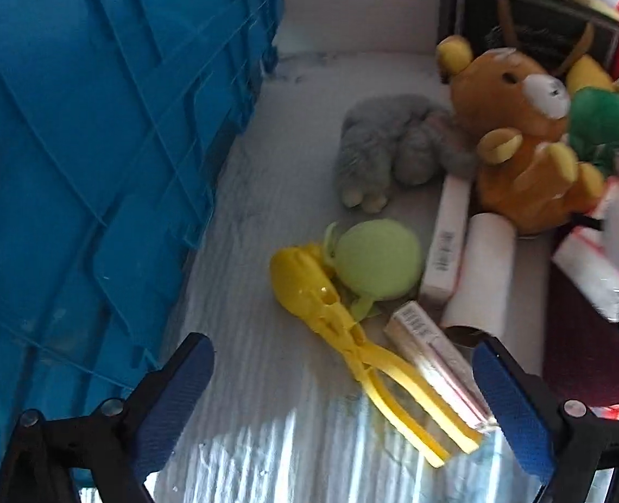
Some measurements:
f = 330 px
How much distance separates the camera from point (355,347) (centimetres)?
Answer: Close to 20.8 centimetres.
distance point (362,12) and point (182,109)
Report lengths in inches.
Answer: Roughly 18.1 inches.
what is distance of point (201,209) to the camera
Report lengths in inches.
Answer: The depth is 8.8 inches.
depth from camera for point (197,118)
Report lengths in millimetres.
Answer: 191 millimetres.
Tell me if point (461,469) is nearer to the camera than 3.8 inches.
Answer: nope
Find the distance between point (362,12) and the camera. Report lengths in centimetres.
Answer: 46.1 centimetres, roughly.
